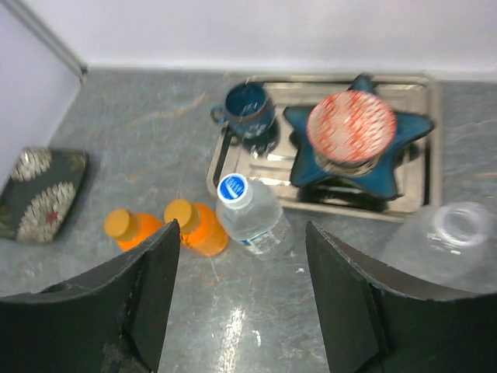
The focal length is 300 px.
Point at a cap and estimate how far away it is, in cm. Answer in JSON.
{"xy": [235, 193], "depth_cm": 27.8}
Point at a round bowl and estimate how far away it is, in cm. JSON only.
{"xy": [352, 124], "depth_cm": 47.0}
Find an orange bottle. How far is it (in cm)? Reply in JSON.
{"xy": [204, 235], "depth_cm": 40.1}
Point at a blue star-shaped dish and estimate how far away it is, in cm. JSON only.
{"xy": [378, 183], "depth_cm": 41.5}
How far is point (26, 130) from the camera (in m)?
0.695
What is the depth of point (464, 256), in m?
0.228
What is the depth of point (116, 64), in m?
0.726
